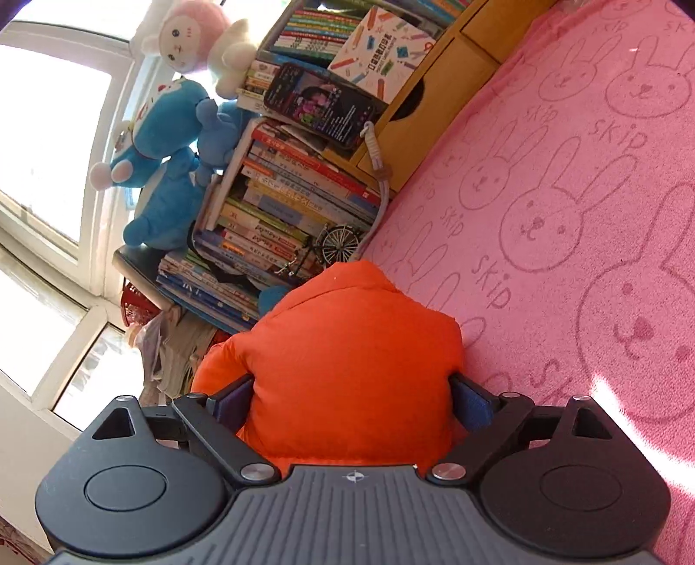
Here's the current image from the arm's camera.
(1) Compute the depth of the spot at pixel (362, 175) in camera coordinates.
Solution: Around 0.425 m
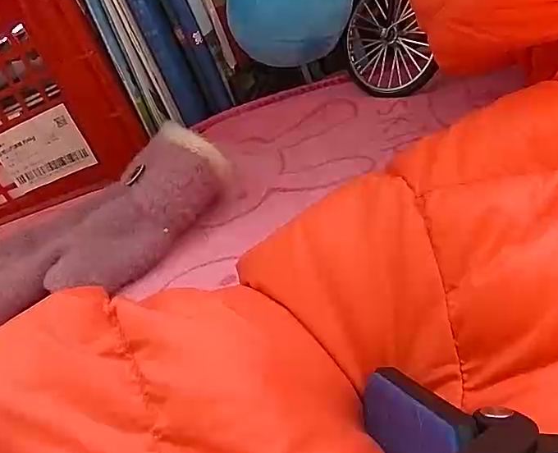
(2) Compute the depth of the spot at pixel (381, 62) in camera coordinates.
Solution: Around 0.312 m
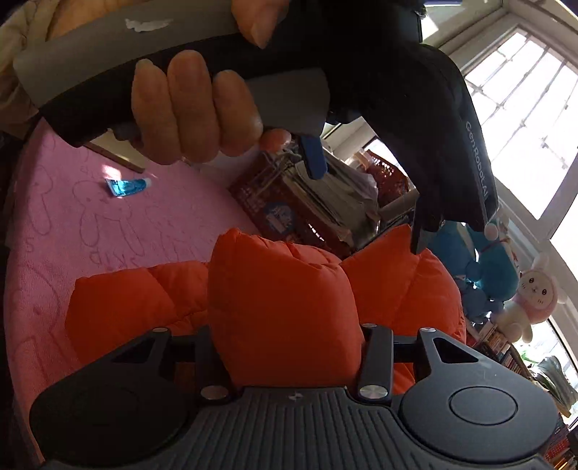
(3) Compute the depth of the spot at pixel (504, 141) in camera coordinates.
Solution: Around 0.683 m
